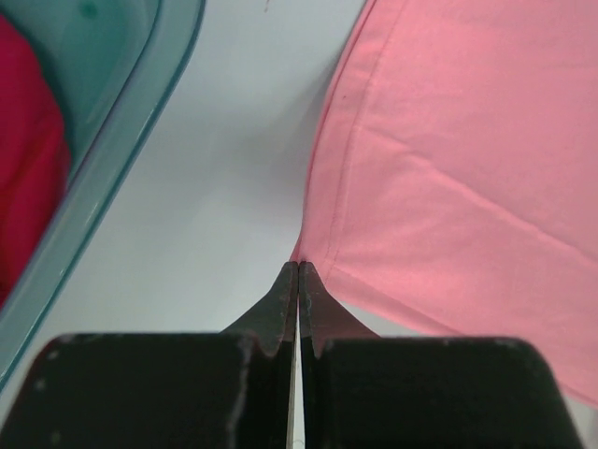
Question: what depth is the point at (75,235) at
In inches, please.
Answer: Somewhere near 7.9 in.

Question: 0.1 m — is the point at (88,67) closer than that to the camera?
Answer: no

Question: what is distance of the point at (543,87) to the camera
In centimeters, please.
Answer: About 23.4 cm from the camera.

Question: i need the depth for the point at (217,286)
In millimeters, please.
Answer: Looks like 232 mm.

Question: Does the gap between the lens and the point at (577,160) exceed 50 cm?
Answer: no

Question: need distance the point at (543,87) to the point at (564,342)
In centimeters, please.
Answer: I get 18.5 cm.

